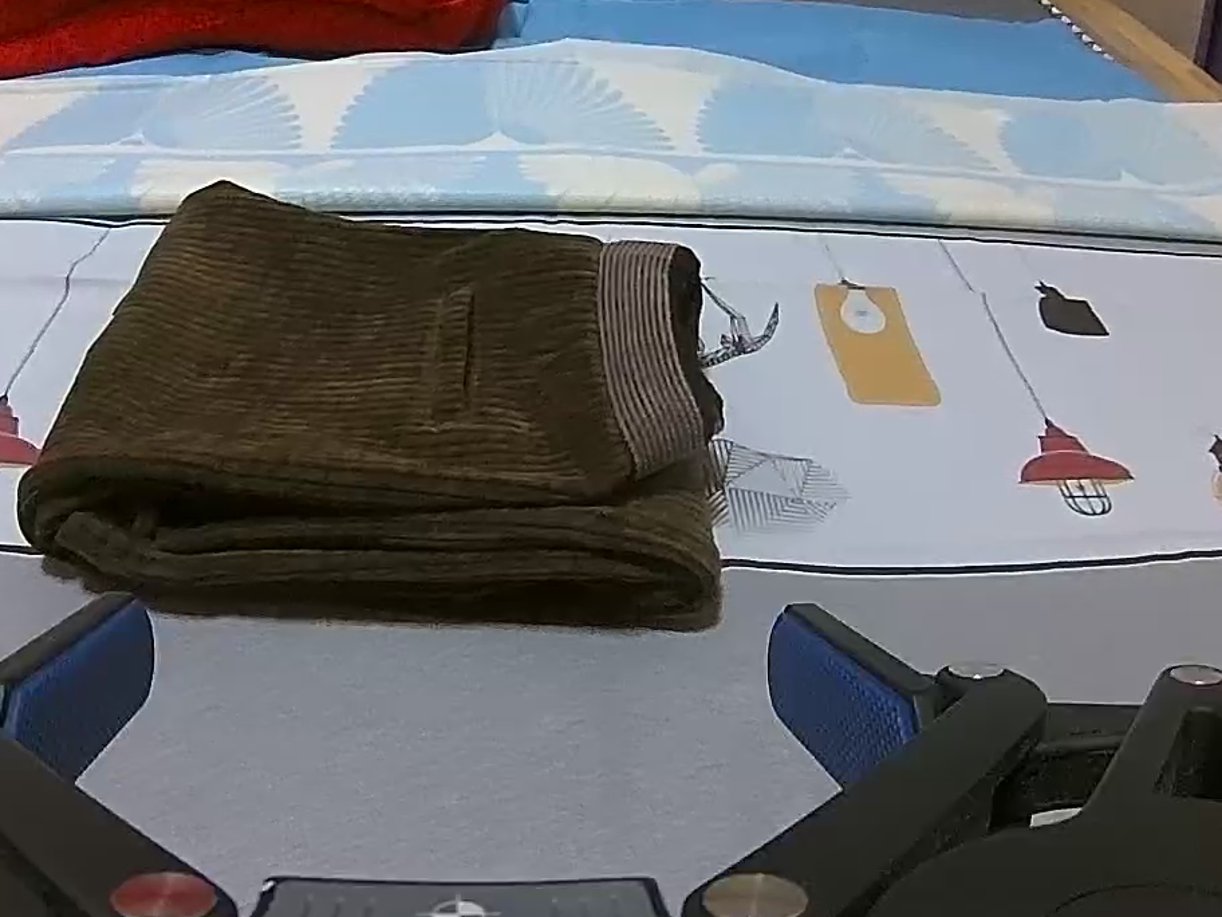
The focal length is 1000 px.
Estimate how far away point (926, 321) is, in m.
0.610
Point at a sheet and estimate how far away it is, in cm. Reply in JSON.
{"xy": [550, 124], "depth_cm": 81.5}
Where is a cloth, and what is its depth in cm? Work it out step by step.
Location: (311, 413)
Edges: (72, 389), (721, 421)
Apparent span = sqrt((721 - 72)**2 + (421 - 389)**2) = 650 px
Actual span ~ 30.7 cm
Depth = focal length * actual span / apparent span = 1000 * 30.7 / 650 = 47.2 cm
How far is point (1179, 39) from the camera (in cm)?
116.8
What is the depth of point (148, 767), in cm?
36.6
